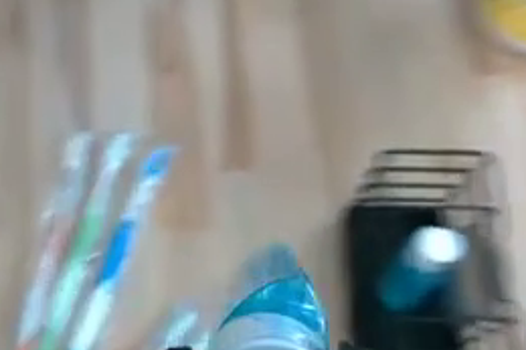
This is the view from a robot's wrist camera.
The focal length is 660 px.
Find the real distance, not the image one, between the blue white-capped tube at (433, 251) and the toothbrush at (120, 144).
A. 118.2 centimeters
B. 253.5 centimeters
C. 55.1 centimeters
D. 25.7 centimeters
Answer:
D
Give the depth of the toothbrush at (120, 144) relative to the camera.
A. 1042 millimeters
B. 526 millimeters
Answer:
B
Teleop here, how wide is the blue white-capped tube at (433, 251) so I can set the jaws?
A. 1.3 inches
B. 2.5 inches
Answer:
A
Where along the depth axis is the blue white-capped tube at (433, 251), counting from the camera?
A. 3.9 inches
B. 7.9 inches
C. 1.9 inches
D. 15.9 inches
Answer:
D
